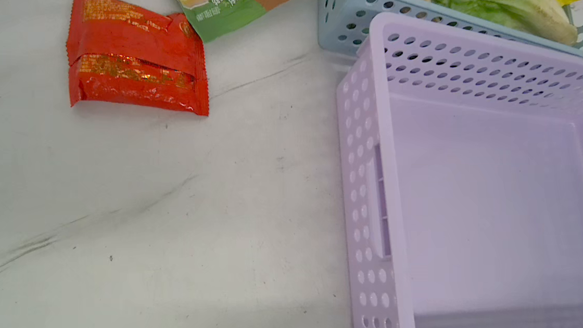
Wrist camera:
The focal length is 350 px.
**What's farther from the viewpoint: the red packet or the lilac basket?**
the lilac basket

**Can you estimate how wide the red packet actually is?**
97 mm

